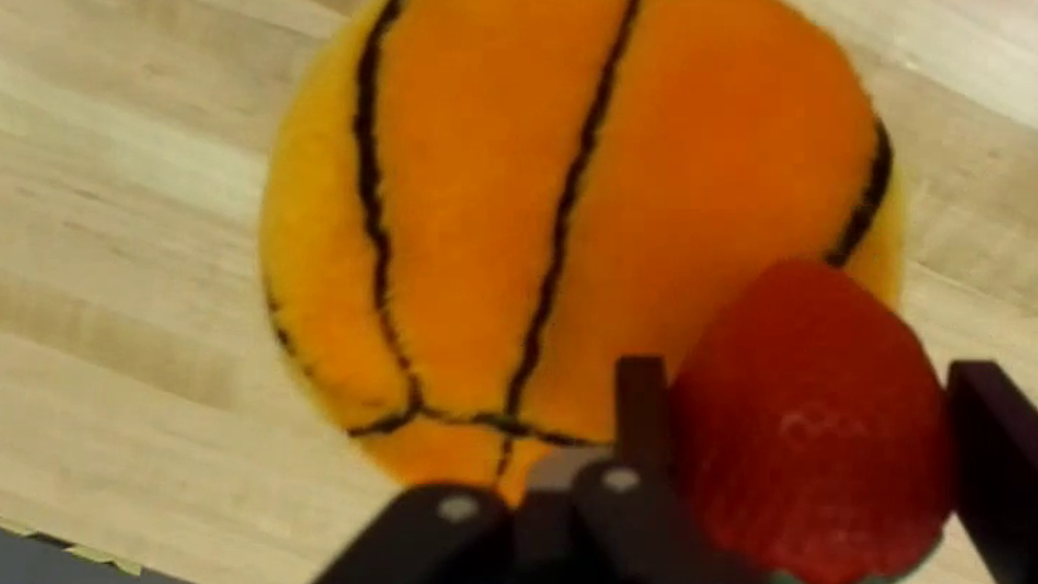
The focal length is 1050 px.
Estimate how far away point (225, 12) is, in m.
0.295
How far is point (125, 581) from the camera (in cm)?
191.1
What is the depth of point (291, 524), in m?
0.406
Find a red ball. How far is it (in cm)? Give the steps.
Location: (815, 427)
Endpoints: (701, 337), (935, 545)
Size in pixels = √((935 − 701)² + (545 − 337)²) = 313 px
Real size ≈ 4.4 cm
Depth = focal length × real size ÷ size in pixels = 1050 × 4.4 ÷ 313 = 14.8 cm
